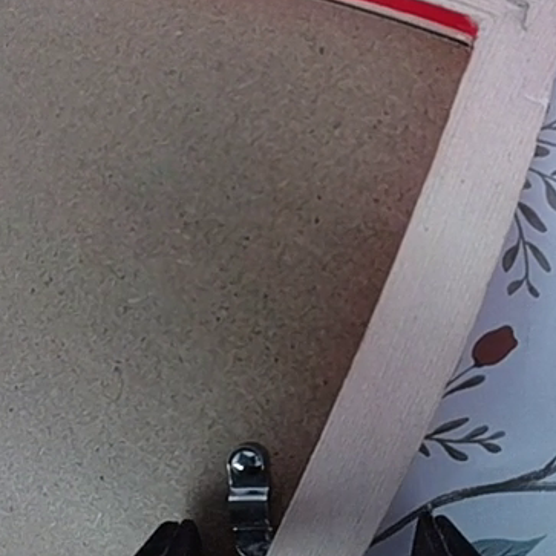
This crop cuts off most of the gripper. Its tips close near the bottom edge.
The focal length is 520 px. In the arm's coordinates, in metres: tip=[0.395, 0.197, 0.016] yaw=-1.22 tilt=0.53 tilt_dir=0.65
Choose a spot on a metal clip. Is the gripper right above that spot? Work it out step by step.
Metal clip: pixel (248, 467)
Where the gripper would land: (303, 545)
Gap right in the picture ≈ -0.011 m
Gap up in the picture ≈ 0.015 m
Picture right, in the arm's axes = (cos(yaw), sin(yaw)) = (cos(-1.22), sin(-1.22)) = (0.344, -0.939)
Picture up, in the arm's axes = (-sin(yaw), cos(yaw)) = (0.939, 0.344)
Move = gap right * picture right + gap up * picture up = -0.011 * (0.344, -0.939) + 0.015 * (0.939, 0.344) = (0.010, 0.015) m
New position = tip + move = (0.395, 0.197) + (0.010, 0.015) = (0.405, 0.212) m
Length of the move = sqrt(0.010^2 + 0.015^2) = 0.018 m
Lined up (within 0.02 m)? 0.018 < 0.02, so yes
